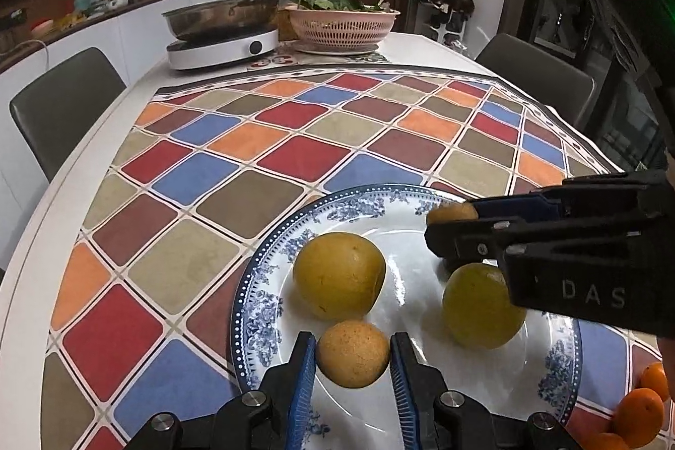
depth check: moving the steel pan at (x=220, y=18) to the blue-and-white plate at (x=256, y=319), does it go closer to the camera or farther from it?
closer
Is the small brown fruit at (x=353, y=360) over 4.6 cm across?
Nope.
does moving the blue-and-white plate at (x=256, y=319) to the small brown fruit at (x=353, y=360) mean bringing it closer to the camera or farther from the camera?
closer
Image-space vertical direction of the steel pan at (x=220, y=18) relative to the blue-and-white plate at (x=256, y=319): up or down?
up
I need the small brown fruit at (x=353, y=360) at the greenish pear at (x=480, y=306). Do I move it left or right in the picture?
right
